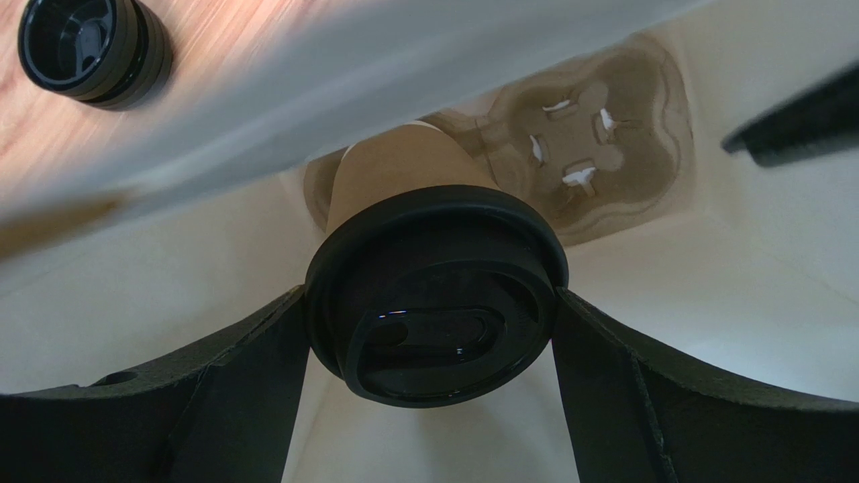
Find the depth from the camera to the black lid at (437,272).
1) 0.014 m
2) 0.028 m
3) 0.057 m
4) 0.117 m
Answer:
4
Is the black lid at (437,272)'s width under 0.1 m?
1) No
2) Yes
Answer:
2
